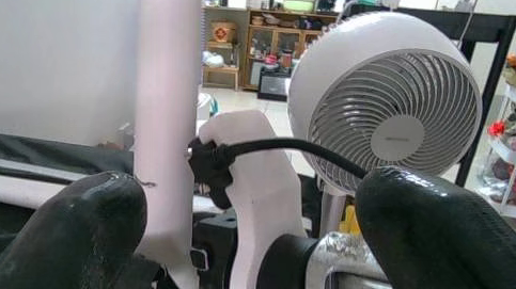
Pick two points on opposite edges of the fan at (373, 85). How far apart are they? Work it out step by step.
Actual size ≈ 20.4 cm
Edges: (305, 54), (476, 132)
Apparent size = √((476 - 305)² + (132 - 54)²) = 188 px
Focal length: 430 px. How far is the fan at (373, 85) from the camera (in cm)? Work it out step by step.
Depth = focal length × actual size / apparent size = 430 × 20.4 / 188 = 46.7 cm
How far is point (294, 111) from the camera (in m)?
0.50
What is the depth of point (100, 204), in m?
0.08
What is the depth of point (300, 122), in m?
0.48
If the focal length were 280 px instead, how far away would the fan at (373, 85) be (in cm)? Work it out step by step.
Depth = focal length × actual size / apparent size = 280 × 20.4 / 188 = 30.4 cm
